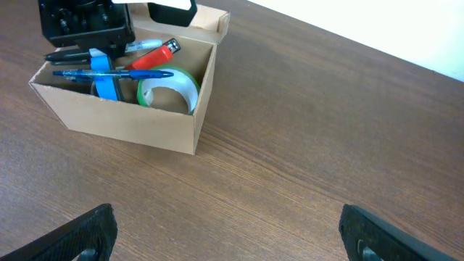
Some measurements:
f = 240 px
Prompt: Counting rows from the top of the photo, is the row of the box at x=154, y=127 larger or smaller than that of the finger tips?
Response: smaller

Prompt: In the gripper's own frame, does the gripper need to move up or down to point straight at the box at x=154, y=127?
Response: down

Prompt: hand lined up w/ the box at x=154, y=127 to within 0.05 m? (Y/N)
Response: N

